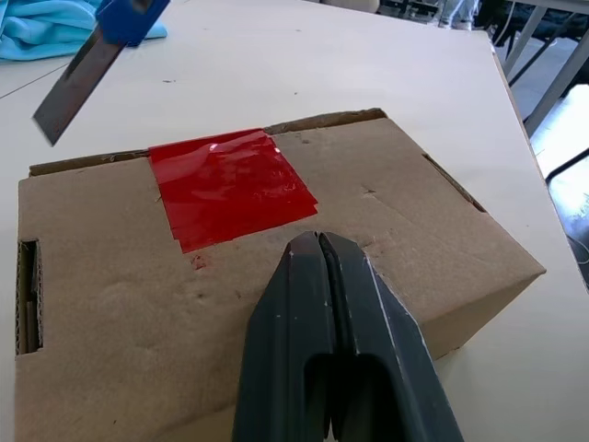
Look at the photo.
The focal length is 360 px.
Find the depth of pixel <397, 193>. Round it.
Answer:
about 13 centimeters
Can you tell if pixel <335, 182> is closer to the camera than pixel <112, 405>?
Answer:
nope
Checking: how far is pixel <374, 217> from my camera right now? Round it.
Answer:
about 12 centimeters
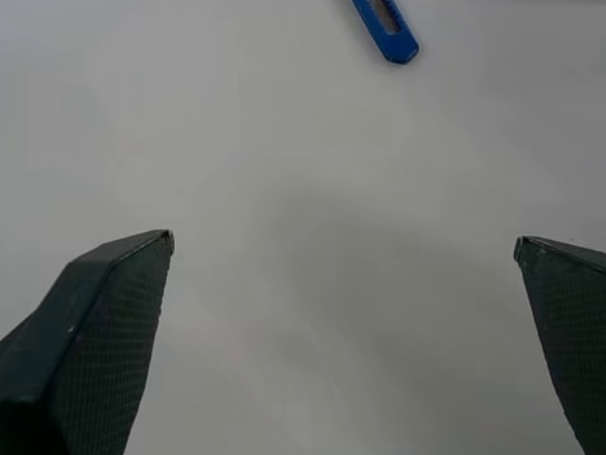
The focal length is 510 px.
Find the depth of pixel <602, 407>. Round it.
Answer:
about 7 centimeters
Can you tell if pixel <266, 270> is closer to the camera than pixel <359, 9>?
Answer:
yep
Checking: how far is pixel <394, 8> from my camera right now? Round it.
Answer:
about 21 centimeters
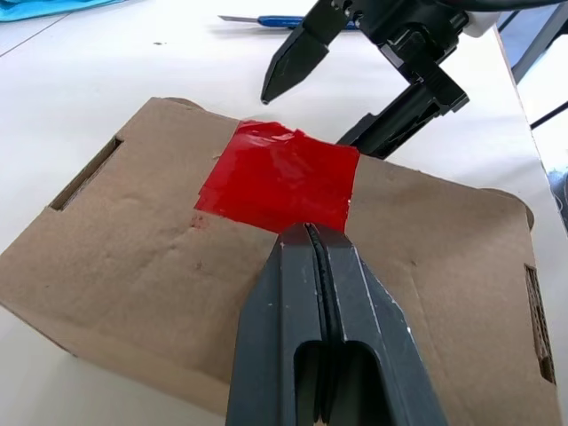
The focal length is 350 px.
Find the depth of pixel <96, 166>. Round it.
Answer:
about 12 centimeters
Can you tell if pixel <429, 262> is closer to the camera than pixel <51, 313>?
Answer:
nope
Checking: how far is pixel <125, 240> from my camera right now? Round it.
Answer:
about 10 centimeters
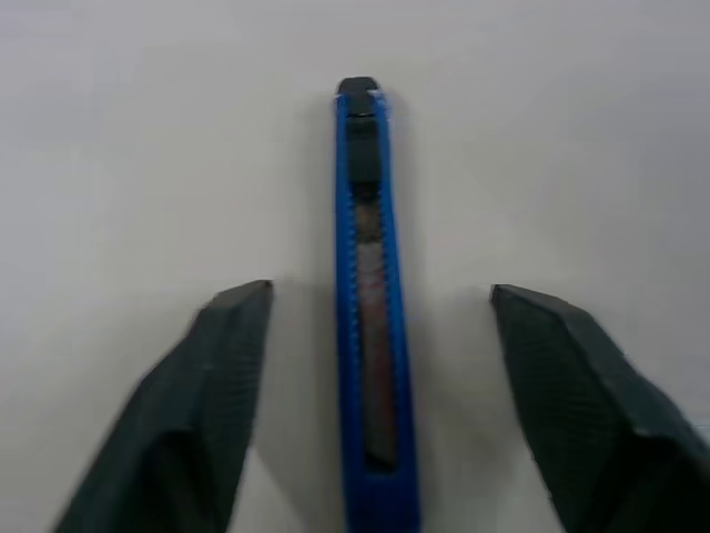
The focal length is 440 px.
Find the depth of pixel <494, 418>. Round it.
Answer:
about 9 centimeters
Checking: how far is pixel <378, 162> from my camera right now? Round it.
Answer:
about 11 centimeters
